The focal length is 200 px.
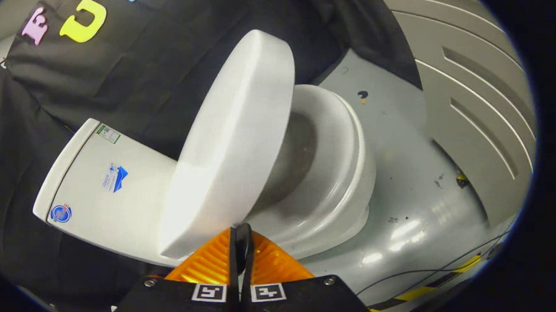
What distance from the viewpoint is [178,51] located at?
0.764 meters

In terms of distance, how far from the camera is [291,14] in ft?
2.530

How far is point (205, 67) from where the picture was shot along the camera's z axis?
85.1 cm

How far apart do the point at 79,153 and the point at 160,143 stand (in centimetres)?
78.7

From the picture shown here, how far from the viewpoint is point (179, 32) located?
70.4 cm

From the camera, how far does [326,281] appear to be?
0.075 meters

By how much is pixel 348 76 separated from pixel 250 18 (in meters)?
0.580

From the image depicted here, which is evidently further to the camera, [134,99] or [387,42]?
[134,99]

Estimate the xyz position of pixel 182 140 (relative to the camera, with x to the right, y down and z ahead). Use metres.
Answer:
(-0.546, -0.102, 1.073)

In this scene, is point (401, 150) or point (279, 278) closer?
point (279, 278)

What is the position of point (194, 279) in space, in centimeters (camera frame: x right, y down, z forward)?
(-3.8, 7.4, 7.9)

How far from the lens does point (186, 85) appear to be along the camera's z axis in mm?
883

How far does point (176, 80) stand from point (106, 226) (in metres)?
0.851

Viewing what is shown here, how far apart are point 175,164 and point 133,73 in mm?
707

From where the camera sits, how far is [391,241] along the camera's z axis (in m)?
0.443

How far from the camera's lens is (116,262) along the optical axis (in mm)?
777

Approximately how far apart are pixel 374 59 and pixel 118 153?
3.673 ft

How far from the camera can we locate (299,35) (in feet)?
2.810

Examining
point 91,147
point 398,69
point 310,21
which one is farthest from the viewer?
point 310,21

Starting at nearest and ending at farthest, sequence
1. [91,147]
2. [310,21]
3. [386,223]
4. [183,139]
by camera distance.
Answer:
[91,147]
[386,223]
[310,21]
[183,139]

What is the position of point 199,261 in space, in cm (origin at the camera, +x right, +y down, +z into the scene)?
(-4.1, 7.0, 9.5)

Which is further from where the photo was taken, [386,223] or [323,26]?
[323,26]

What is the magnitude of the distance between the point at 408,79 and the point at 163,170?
0.985m
